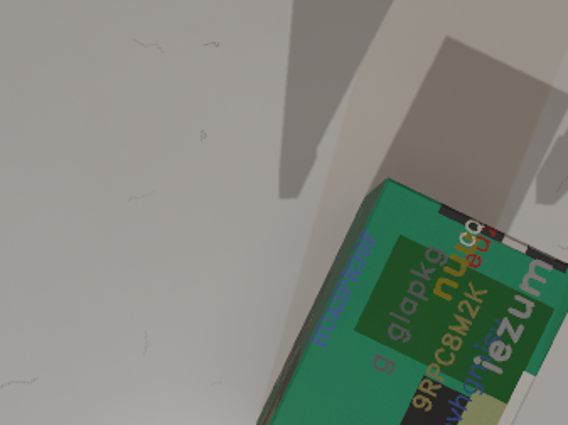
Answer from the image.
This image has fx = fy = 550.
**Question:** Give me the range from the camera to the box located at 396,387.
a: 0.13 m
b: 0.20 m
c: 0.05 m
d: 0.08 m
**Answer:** a

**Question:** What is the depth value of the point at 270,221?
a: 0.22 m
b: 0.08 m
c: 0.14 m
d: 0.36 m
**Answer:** a

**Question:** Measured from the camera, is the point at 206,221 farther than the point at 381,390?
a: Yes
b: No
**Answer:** a

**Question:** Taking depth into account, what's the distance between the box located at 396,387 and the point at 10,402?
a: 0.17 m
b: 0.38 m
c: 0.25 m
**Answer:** a

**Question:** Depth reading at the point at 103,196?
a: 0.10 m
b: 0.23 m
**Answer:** b

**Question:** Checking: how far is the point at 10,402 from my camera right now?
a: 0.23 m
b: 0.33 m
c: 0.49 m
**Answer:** a

